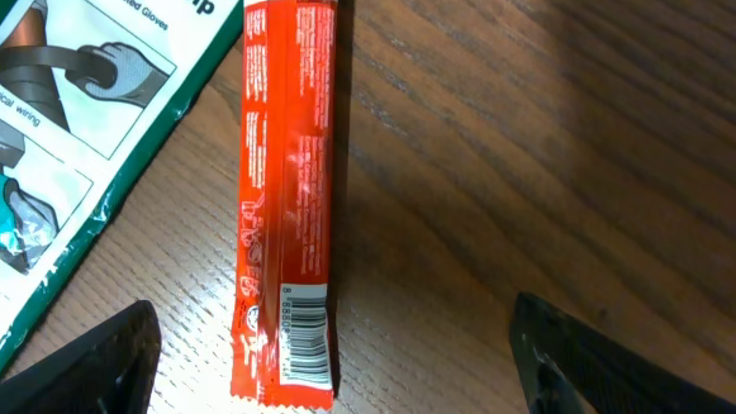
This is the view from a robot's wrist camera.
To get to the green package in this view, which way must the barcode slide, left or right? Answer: left
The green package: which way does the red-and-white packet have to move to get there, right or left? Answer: left
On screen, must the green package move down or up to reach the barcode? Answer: down
